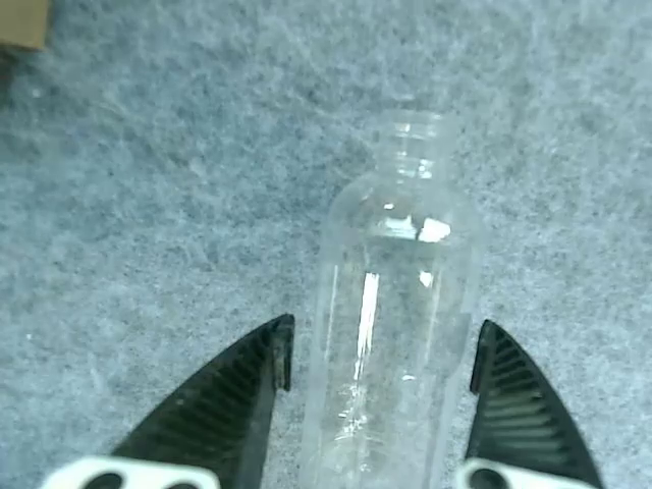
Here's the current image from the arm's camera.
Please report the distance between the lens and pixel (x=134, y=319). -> Around 0.138 m
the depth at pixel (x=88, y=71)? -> Around 0.117 m
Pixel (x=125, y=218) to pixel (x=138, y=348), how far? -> Around 0.041 m
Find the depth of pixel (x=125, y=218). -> Around 0.129 m
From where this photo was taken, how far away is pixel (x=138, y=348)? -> Around 0.141 m
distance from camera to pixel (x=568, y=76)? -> Around 0.126 m
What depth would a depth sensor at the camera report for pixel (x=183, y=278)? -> Around 0.135 m
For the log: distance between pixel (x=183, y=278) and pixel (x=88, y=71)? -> Around 0.060 m
